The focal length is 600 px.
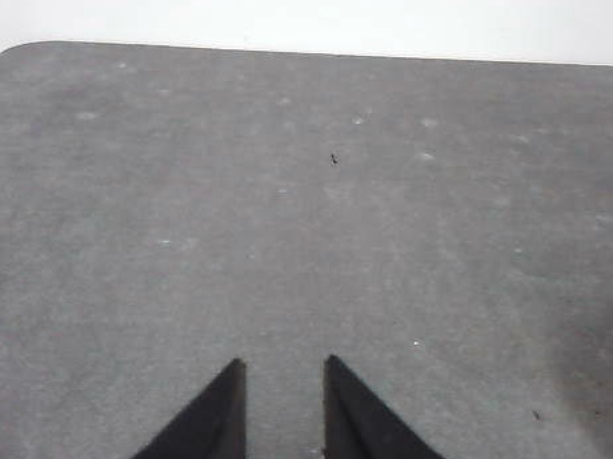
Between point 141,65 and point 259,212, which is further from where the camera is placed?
point 141,65

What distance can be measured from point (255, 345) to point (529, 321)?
147mm

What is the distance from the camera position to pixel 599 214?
0.429 metres

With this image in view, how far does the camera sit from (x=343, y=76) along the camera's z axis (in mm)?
648

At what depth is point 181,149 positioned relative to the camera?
1.555ft

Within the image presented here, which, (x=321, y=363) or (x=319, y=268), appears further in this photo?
(x=319, y=268)

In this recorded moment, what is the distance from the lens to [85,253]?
34.9cm

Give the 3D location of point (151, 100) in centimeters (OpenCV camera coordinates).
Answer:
(-14.4, -12.0, 55.8)

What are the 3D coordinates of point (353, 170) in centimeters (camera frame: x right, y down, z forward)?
(3.6, -4.5, 46.2)

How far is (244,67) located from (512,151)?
0.980ft

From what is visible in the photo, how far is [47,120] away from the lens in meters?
0.505

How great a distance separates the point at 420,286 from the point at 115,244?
18.1 cm

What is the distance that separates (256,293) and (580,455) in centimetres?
16.9

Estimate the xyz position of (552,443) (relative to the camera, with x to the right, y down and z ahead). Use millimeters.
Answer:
(103, 90, 259)

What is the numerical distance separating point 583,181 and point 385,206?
16.6cm

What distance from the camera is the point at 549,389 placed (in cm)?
28.6

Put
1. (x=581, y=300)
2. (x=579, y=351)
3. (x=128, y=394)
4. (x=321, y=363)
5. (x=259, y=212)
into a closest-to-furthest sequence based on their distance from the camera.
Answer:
(x=128, y=394) < (x=321, y=363) < (x=579, y=351) < (x=581, y=300) < (x=259, y=212)

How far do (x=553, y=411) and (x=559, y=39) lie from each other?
1.868 feet

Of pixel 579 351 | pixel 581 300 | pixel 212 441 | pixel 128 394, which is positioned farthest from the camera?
pixel 581 300

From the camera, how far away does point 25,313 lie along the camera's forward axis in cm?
30.3

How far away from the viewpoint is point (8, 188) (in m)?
0.406

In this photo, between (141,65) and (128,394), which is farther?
(141,65)

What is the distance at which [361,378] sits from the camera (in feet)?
0.926
